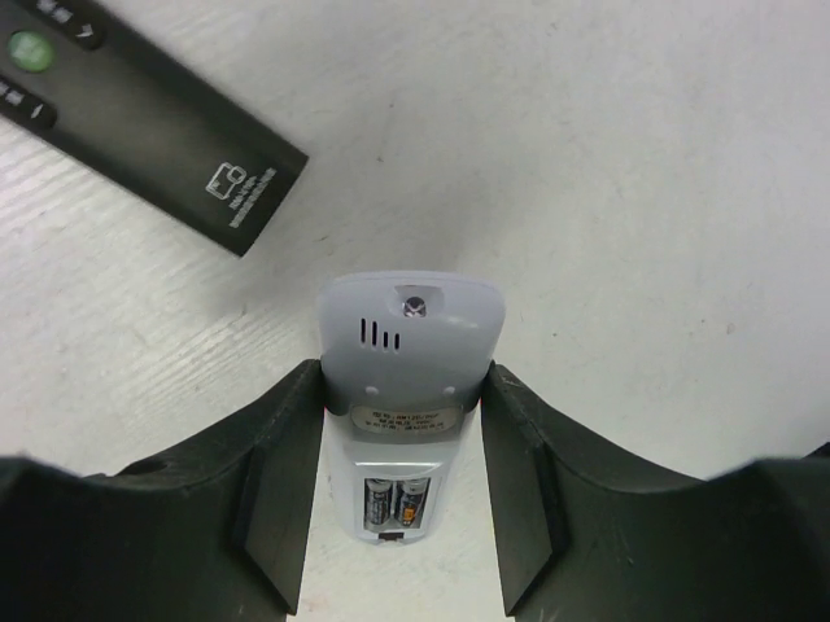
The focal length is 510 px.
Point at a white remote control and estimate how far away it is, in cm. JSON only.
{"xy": [410, 324], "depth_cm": 12.0}
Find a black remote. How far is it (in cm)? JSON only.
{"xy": [152, 123], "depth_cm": 14.1}
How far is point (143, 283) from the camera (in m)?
0.167
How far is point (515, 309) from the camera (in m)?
0.213
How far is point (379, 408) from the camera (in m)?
0.138
